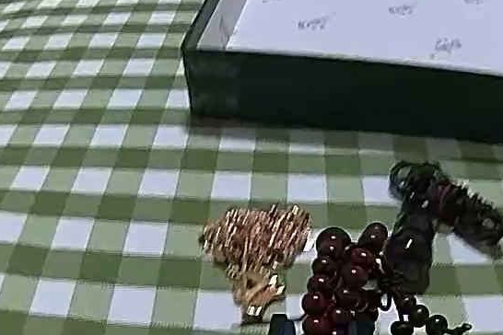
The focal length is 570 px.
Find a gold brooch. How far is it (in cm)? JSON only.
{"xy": [256, 244], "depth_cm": 18.7}
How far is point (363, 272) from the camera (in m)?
0.136
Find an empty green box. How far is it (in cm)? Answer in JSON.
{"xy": [488, 116], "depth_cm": 22.7}
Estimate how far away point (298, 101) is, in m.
0.229
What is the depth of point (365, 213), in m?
0.205
